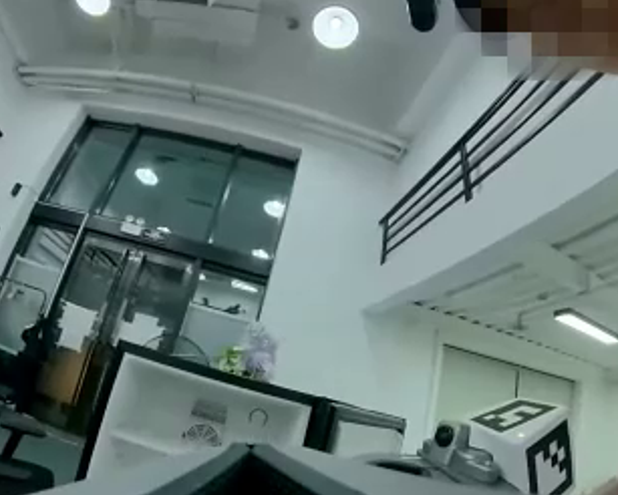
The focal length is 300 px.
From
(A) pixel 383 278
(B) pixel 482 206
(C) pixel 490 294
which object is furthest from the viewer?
(A) pixel 383 278

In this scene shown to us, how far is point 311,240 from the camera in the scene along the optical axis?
3.81 m

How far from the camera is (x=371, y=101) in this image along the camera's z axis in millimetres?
4129

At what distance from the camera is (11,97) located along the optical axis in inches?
126.42

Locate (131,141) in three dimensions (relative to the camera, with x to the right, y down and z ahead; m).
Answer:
(-2.565, -1.679, 4.027)

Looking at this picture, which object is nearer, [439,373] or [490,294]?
[490,294]

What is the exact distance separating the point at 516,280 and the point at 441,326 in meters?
1.39

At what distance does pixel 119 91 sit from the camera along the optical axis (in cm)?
381.9

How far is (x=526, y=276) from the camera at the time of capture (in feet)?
8.49

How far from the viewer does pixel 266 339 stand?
0.62m

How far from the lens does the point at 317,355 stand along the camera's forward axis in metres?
3.28

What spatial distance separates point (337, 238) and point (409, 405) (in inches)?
87.47

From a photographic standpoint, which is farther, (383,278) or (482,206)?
(383,278)

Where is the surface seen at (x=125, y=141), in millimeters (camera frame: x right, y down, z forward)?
(-2673, -1697, 4026)

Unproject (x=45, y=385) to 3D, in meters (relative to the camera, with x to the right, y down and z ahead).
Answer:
(-3.043, 1.558, 2.475)

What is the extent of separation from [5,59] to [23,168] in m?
1.88

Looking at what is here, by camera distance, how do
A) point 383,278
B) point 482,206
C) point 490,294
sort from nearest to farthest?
point 482,206 < point 490,294 < point 383,278

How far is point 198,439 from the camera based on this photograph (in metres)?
0.61

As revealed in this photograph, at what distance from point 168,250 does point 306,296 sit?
1.81 m

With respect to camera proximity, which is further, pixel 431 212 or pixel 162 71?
pixel 162 71

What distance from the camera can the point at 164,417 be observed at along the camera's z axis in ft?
2.02

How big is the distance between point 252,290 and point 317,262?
856mm

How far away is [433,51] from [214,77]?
287.4cm
